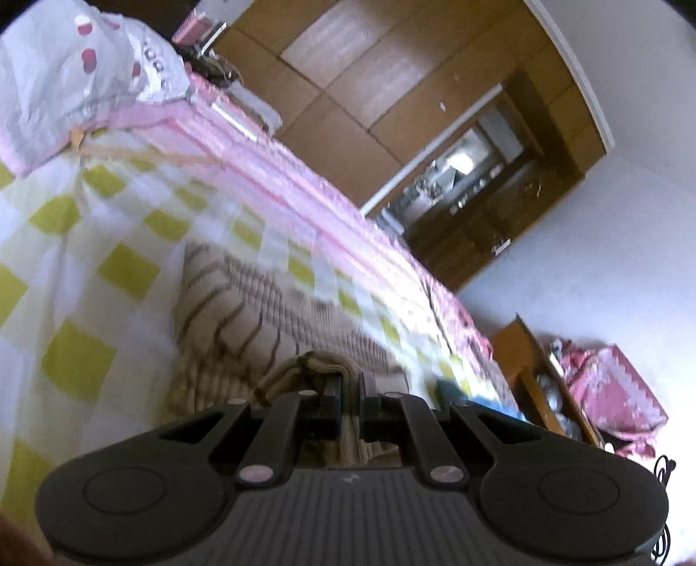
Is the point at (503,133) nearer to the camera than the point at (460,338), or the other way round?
point at (460,338)
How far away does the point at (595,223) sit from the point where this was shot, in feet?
7.0
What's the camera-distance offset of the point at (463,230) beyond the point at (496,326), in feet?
2.4
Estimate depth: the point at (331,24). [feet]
5.2
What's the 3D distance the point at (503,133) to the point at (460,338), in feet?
10.9
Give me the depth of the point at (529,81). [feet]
6.4
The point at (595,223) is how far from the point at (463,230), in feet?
4.6
